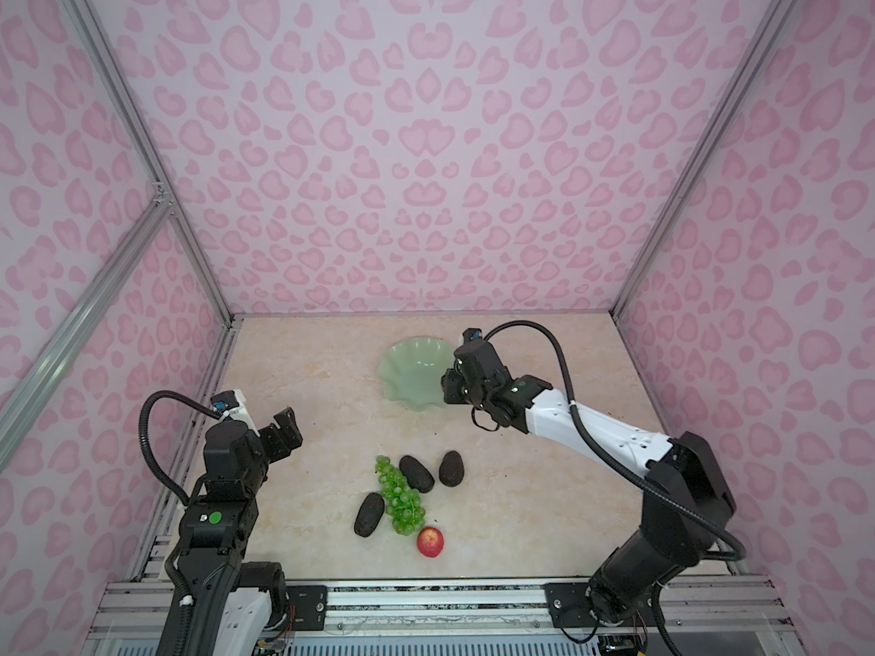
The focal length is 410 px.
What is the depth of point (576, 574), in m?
0.786
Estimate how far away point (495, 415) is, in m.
0.640
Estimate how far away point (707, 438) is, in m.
0.931
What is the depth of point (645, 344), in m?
1.155
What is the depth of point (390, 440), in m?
0.974
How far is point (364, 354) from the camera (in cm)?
114.1
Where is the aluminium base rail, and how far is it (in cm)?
(746, 616), 73.8 cm
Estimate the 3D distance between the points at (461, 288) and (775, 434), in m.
0.761
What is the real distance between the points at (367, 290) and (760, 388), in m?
0.933
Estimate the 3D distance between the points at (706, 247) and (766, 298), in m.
0.200
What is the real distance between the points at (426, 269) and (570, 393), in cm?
65.8
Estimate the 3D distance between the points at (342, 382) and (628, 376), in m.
0.759
